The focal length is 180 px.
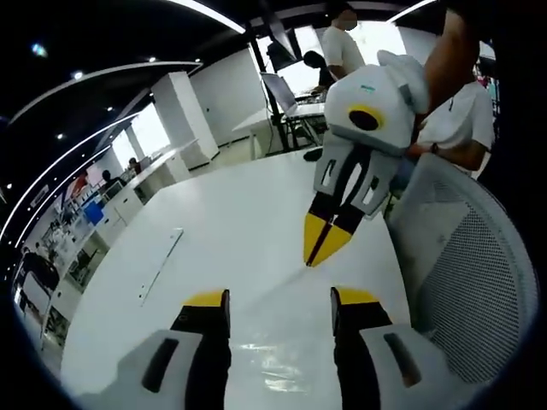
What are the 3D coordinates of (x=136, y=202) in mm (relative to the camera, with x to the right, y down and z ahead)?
(-1916, -40, 1878)

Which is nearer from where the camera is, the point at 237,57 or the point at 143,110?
the point at 237,57

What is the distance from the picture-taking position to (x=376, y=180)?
145 millimetres

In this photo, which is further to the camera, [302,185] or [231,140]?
[231,140]

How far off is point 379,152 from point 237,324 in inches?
12.63

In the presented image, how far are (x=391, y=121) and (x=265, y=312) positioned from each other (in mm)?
307

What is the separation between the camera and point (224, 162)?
11.795 feet

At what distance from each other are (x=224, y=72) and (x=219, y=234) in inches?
193.23

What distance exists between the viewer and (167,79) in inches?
110.29

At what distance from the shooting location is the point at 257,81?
3765 millimetres

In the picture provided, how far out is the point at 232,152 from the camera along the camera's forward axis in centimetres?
413.2

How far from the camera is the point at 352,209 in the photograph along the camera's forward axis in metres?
0.155

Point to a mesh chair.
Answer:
[466,256]

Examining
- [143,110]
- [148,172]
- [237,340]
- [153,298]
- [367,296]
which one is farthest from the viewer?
[143,110]

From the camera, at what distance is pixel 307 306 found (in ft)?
0.837

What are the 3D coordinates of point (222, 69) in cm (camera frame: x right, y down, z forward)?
(-147.2, -355.8, 357.4)

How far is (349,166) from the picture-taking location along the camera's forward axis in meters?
0.164

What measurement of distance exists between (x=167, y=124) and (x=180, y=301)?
181.56 inches
